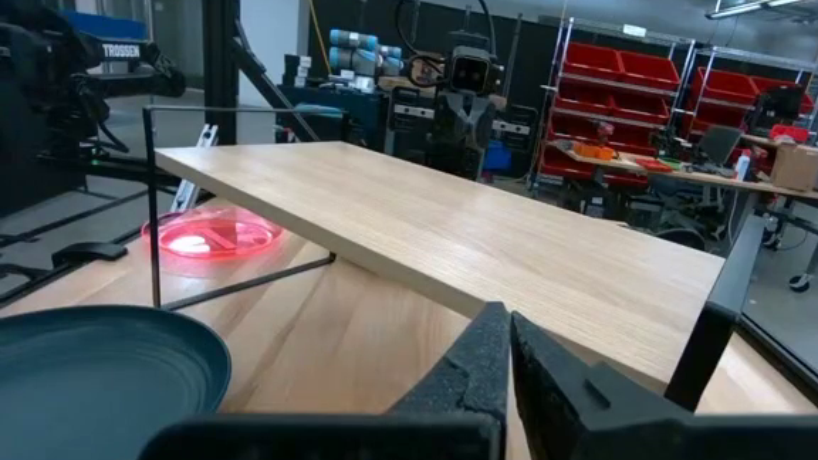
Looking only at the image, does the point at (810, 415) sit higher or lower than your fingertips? Lower
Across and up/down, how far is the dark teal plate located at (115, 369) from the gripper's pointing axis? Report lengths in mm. Left 246 millimetres and down 140 millimetres
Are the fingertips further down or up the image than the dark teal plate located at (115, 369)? Up
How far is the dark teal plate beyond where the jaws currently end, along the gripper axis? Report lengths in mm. About 167 millimetres
